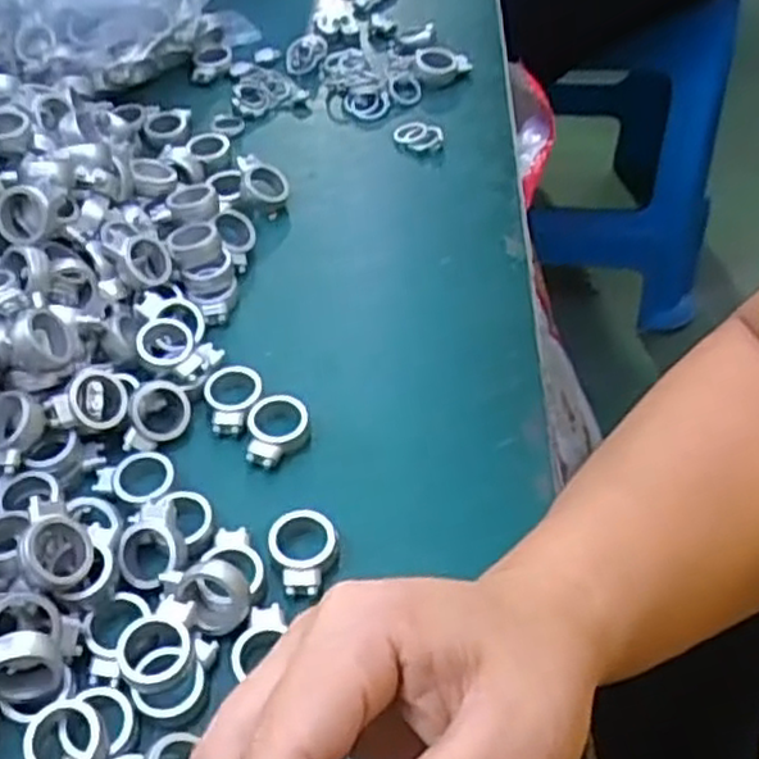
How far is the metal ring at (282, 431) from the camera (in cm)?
36.8
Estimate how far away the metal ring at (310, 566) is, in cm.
32.9
